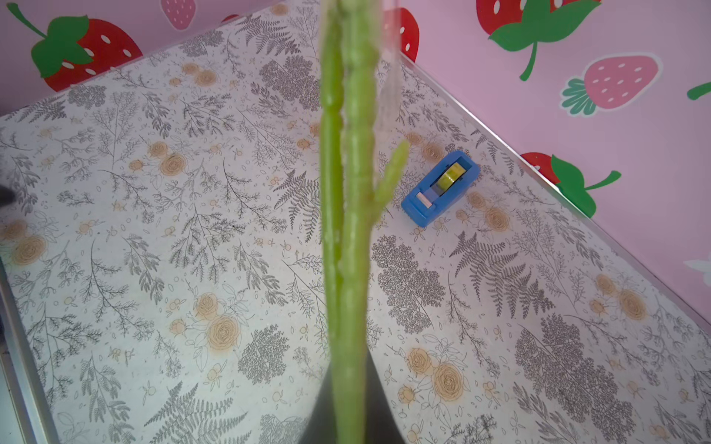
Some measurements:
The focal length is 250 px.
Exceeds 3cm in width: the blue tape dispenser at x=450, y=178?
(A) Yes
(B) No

A

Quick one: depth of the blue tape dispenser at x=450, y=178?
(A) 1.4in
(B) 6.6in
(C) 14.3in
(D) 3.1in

C

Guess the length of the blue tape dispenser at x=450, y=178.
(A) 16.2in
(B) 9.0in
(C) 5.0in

C

